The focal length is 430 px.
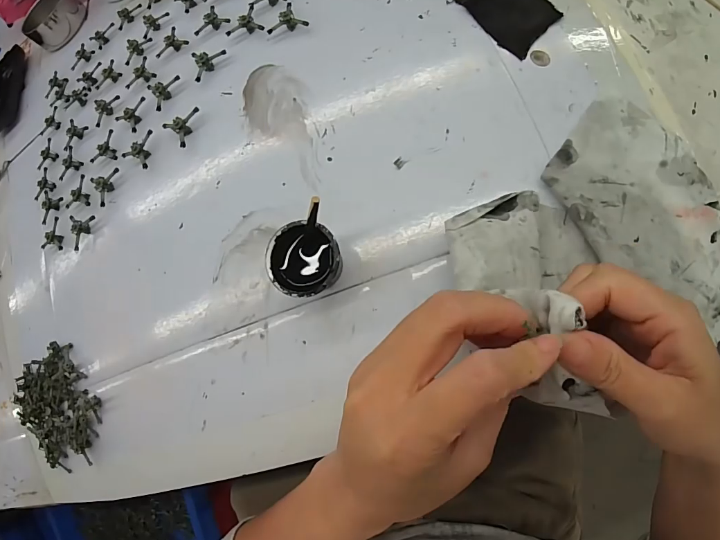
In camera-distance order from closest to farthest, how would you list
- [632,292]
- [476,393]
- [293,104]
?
[476,393] < [632,292] < [293,104]

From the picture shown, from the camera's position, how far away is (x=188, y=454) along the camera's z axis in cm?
24.7

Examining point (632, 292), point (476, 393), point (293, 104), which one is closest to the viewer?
point (476, 393)

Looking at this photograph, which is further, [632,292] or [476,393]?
[632,292]

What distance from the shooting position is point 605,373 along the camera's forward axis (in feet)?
0.487

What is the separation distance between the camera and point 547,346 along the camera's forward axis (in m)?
0.145

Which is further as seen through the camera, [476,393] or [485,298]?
[485,298]

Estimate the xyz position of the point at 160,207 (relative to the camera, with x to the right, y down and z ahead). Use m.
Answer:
(-0.136, -0.045, 0.266)

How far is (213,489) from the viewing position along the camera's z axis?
1.557 feet

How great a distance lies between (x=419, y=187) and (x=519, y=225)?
62 mm

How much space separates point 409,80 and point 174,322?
210 millimetres

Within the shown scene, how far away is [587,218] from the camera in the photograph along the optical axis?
0.678 ft

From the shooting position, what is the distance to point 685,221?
8.13 inches

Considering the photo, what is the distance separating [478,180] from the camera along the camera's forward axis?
23.3 centimetres

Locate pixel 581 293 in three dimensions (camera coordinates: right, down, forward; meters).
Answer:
(0.090, 0.008, 0.157)

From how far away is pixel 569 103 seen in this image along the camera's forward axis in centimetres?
22.9

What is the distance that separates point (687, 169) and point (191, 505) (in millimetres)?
636

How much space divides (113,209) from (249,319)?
0.141 m

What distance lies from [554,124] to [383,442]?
0.206 m

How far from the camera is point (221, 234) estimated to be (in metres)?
0.255

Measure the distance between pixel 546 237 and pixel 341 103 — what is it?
14.7cm

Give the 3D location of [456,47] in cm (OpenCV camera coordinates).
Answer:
(5.9, -14.5, 24.4)
